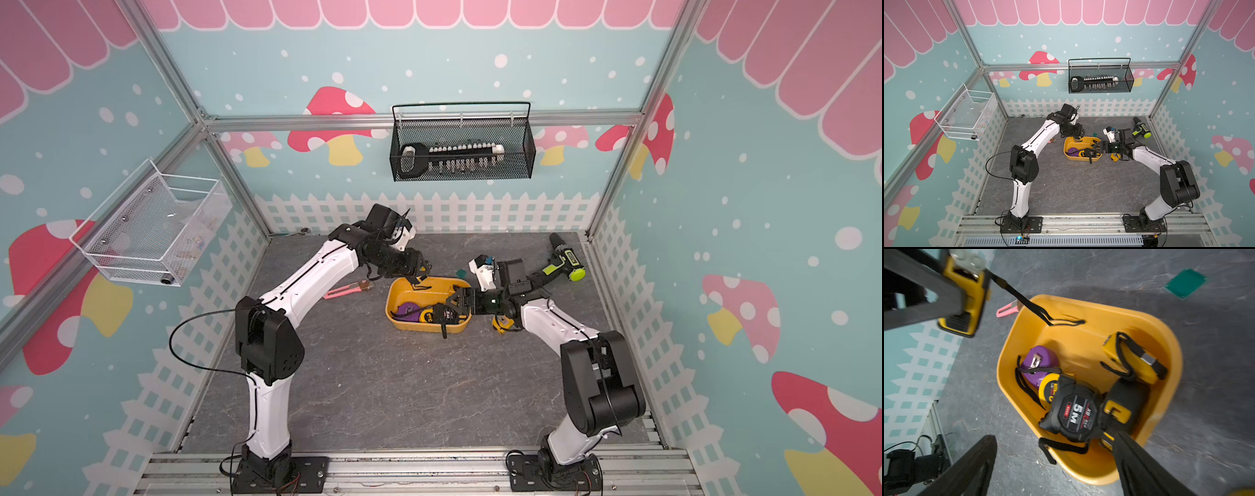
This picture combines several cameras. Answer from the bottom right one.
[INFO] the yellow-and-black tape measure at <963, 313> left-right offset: 0.08 meters to the left
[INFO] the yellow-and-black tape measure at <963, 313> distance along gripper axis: 0.06 meters
